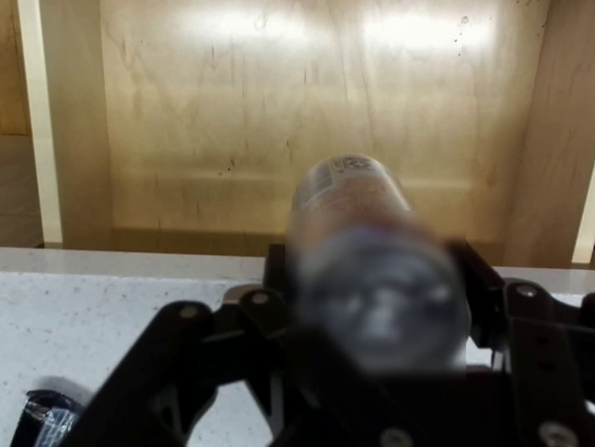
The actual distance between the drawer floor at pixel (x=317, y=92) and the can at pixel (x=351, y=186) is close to 20.2 centimeters.
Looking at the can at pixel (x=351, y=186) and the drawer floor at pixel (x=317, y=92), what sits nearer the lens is the can.
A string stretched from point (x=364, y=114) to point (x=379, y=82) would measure 2.6 centimeters.
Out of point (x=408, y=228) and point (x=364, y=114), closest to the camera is point (x=408, y=228).
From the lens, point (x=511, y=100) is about 36.4 centimeters away.
